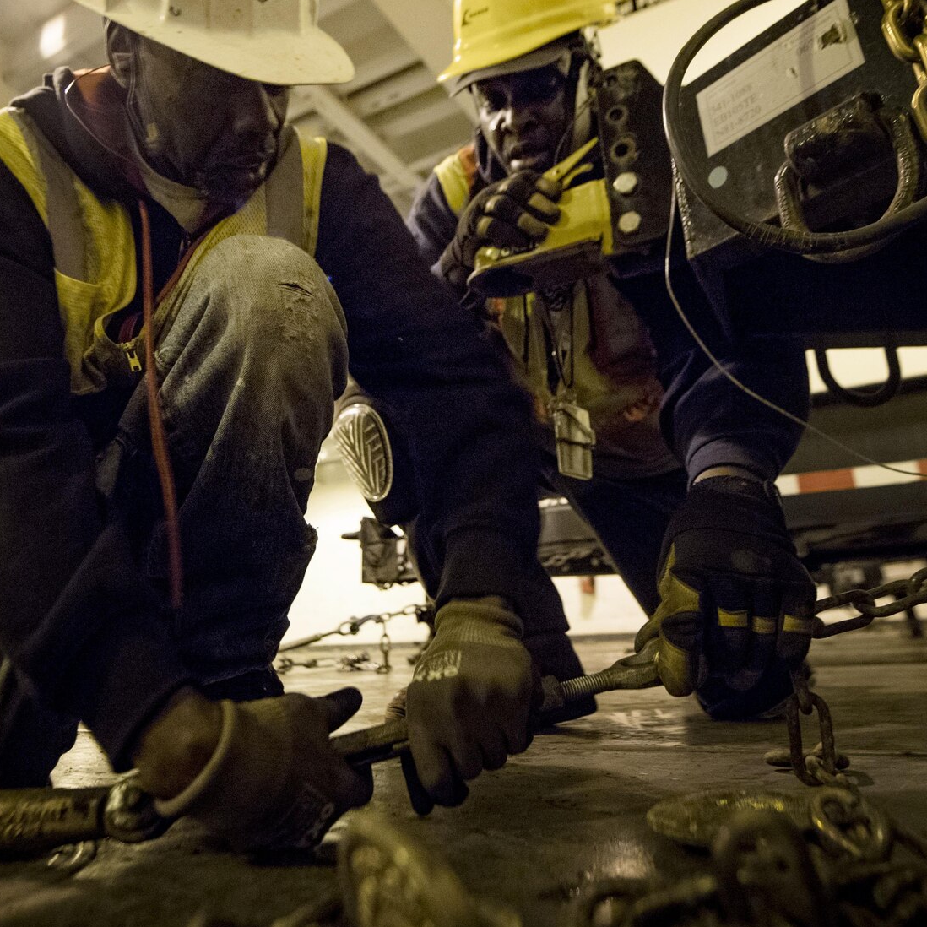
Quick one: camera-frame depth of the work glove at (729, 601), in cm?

It's 70.5 centimetres away.

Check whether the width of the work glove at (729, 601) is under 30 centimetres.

Yes

